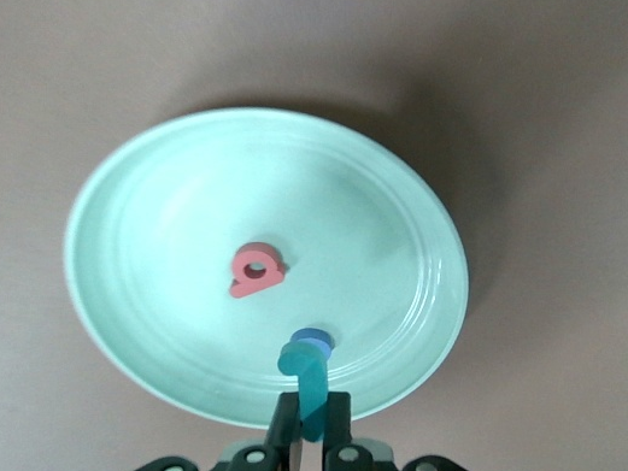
depth at the spot at column 565, row 395 (cm) = 29.0
farther from lens, the spot at column 575, row 262 or the spot at column 181, row 448 = spot at column 181, row 448
the spot at column 585, row 277 observed depth (cm) = 24.4
the spot at column 224, row 284 z-depth (cm) = 25.7
larger camera distance the spot at column 379, row 149 or the spot at column 300, row 225 = spot at column 300, row 225
the spot at column 379, row 149 → the spot at column 181, row 448 length (cm) = 27.5
